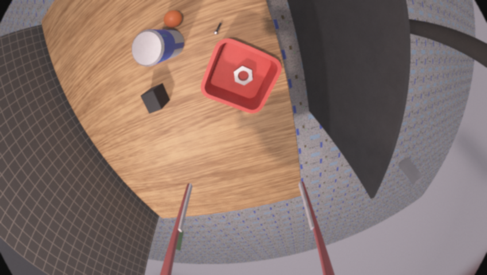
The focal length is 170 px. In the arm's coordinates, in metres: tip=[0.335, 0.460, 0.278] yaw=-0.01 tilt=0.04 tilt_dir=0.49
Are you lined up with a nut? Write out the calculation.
Nut: at (245, 79)
Spot straight below the gripper: (239, 83)
Gap right in the picture ~ 0.013 m
Gap up in the picture ~ 0.005 m
Picture right, in the arm's axes = (cos(yaw), sin(yaw)) = (cos(-0.01), sin(-0.01)) = (1.000, -0.010)
Picture up, in the arm's axes = (-sin(yaw), cos(yaw)) = (0.010, 1.000)
Move = gap right * picture right + gap up * picture up = 0.013 * (1.000, -0.010) + 0.005 * (0.010, 1.000) = (0.013, 0.005) m
New position = tip + move = (0.335, 0.460) + (0.013, 0.005) = (0.348, 0.465) m
Distance to move = sqrt(0.013**2 + 0.005**2) = 0.014 m
Lined up (within 0.02 m)? 0.014 < 0.02, so yes
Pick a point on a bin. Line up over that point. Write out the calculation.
Bin: at (225, 78)
Spot straight below the gripper: (239, 83)
Gap right in the picture ~ -0.033 m
Gap up in the picture ~ 0.007 m
Picture right, in the arm's axes = (cos(yaw), sin(yaw)) = (cos(-0.01), sin(-0.01)) = (1.000, -0.010)
Picture up, in the arm's axes = (-sin(yaw), cos(yaw)) = (0.010, 1.000)
Move = gap right * picture right + gap up * picture up = -0.033 * (1.000, -0.010) + 0.007 * (0.010, 1.000) = (-0.033, 0.007) m
New position = tip + move = (0.335, 0.460) + (-0.033, 0.007) = (0.302, 0.467) m
Distance to move = sqrt((-0.033)**2 + 0.007**2) = 0.034 m
Lined up before the move (within 0.02 m)? 0.034 >= 0.02, so no
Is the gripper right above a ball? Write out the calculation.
Ball: at (172, 18)
Spot straight below the gripper: (239, 83)
Gap right in the picture ~ -0.132 m
Gap up in the picture ~ 0.158 m
Picture right, in the arm's axes = (cos(yaw), sin(yaw)) = (cos(-0.01), sin(-0.01)) = (1.000, -0.010)
Picture up, in the arm's axes = (-sin(yaw), cos(yaw)) = (0.010, 1.000)
Move = gap right * picture right + gap up * picture up = -0.132 * (1.000, -0.010) + 0.158 * (0.010, 1.000) = (-0.130, 0.159) m
New position = tip + move = (0.335, 0.460) + (-0.130, 0.159) = (0.205, 0.619) m
Distance to move = sqrt((-0.130)**2 + 0.159**2) = 0.205 m
Lined up (within 0.02 m)? 0.205 >= 0.02, so no
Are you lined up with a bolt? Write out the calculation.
Bolt: at (217, 29)
Spot straight below the gripper: (239, 83)
Gap right in the picture ~ -0.044 m
Gap up in the picture ~ 0.123 m
Picture right, in the arm's axes = (cos(yaw), sin(yaw)) = (cos(-0.01), sin(-0.01)) = (1.000, -0.010)
Picture up, in the arm's axes = (-sin(yaw), cos(yaw)) = (0.010, 1.000)
Move = gap right * picture right + gap up * picture up = -0.044 * (1.000, -0.010) + 0.123 * (0.010, 1.000) = (-0.043, 0.123) m
New position = tip + move = (0.335, 0.460) + (-0.043, 0.123) = (0.292, 0.583) m
Distance to move = sqrt((-0.043)**2 + 0.123**2) = 0.130 m
Lined up (within 0.02 m)? 0.130 >= 0.02, so no
